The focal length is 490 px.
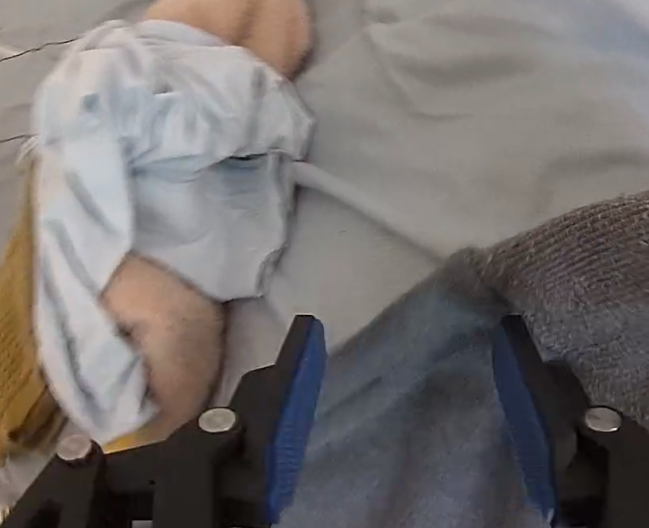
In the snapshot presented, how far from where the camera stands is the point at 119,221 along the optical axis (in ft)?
0.700

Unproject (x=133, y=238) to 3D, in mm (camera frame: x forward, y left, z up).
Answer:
(220, 91, 10)

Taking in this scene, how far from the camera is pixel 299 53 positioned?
0.878 feet

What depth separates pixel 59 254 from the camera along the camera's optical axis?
217 millimetres

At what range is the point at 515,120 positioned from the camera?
17.0cm

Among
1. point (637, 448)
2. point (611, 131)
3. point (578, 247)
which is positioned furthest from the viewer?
point (611, 131)

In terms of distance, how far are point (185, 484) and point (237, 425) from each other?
1.7cm

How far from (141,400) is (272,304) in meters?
0.081

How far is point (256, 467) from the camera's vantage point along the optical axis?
7.5cm

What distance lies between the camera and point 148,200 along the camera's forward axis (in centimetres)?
22.6

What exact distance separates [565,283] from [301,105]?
0.187m

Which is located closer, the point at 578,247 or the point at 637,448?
the point at 637,448

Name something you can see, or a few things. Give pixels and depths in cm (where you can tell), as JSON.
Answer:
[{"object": "light blue shirt", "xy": [169, 174], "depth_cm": 22.5}, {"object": "mustard knit", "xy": [10, 333], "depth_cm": 35.6}, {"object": "daisy duvet", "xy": [566, 15], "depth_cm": 15.8}, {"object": "grey cloth", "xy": [407, 500]}]

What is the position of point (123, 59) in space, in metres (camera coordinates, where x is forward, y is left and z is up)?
(0.198, 0.096, 0.089)

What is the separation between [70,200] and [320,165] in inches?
4.96

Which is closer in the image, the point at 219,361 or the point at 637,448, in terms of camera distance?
the point at 637,448

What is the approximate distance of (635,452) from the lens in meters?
0.061

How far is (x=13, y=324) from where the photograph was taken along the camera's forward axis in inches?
13.93
